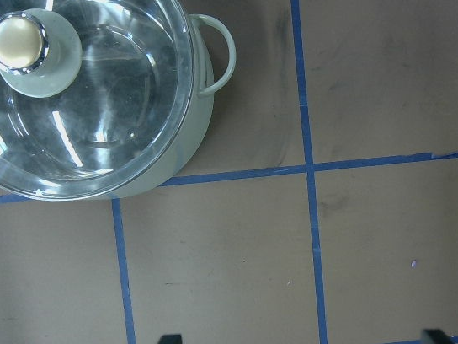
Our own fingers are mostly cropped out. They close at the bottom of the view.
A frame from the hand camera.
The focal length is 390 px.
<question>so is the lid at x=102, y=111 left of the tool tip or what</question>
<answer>yes</answer>
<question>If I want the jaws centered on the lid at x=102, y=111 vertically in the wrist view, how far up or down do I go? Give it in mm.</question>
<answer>122 mm up</answer>
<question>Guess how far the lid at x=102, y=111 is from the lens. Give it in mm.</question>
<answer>402 mm</answer>
